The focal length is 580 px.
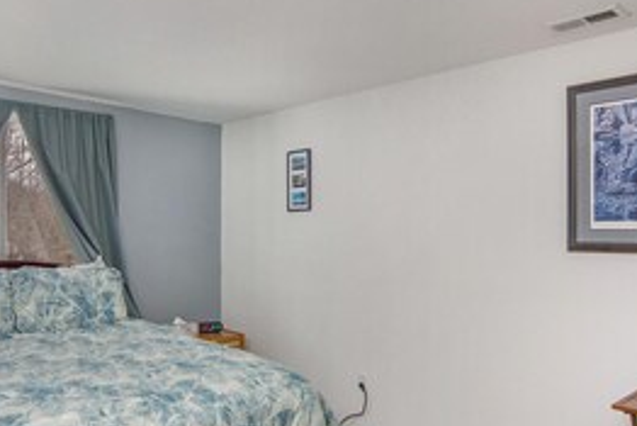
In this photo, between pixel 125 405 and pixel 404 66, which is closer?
pixel 125 405

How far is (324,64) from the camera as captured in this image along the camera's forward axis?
3384mm

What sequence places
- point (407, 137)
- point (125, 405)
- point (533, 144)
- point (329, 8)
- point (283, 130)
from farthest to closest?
point (283, 130) > point (407, 137) > point (533, 144) > point (329, 8) > point (125, 405)

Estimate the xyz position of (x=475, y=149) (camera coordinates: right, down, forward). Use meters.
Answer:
(0.91, -0.36, 3.33)

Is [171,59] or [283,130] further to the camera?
[283,130]

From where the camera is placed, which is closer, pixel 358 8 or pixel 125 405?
pixel 125 405

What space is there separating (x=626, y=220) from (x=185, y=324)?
3022 mm

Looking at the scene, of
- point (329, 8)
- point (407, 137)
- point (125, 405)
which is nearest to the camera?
point (125, 405)

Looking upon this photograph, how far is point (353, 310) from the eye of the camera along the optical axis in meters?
3.99

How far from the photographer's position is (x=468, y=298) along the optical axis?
10.9ft

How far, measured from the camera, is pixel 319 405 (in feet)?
8.89

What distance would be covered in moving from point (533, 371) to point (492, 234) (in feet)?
2.50

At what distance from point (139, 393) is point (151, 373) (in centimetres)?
28

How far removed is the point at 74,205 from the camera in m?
4.17

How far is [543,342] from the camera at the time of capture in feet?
9.82

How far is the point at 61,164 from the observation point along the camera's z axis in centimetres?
416

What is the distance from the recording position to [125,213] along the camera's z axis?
452 centimetres

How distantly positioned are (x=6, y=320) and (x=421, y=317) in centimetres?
251

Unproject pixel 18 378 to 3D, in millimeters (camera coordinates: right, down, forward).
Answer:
(-1300, 723, 2487)

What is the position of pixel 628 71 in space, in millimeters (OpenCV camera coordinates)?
(1480, -665, 2749)

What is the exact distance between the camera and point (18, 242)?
158 inches

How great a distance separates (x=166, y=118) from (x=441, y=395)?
308cm

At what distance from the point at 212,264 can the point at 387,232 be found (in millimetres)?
1933
